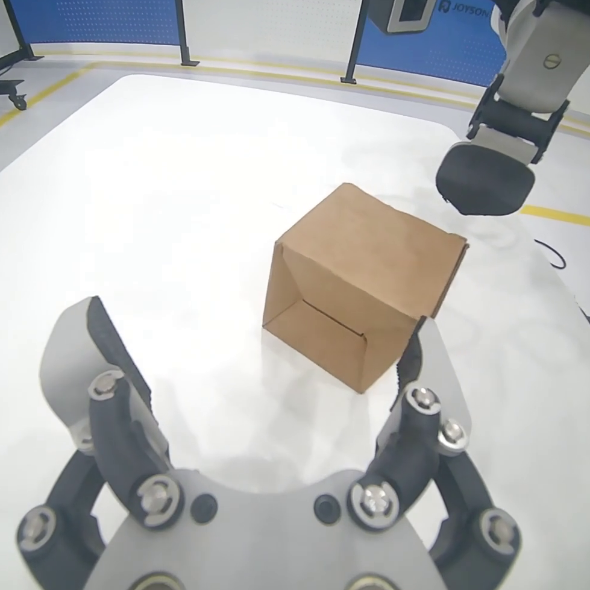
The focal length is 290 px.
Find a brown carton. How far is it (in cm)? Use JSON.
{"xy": [358, 270], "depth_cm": 13.6}
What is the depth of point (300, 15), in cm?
214.3
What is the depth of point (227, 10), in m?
2.148
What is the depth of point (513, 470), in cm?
16.3
